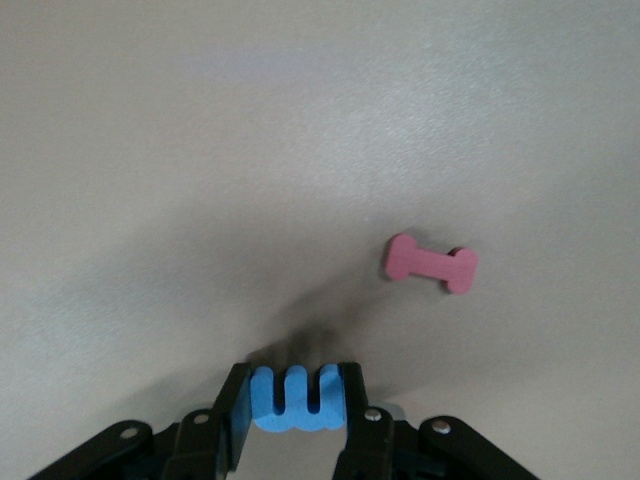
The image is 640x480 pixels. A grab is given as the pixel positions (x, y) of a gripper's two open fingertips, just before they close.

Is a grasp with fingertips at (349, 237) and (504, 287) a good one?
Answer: Yes

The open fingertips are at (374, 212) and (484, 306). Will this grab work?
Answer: Yes

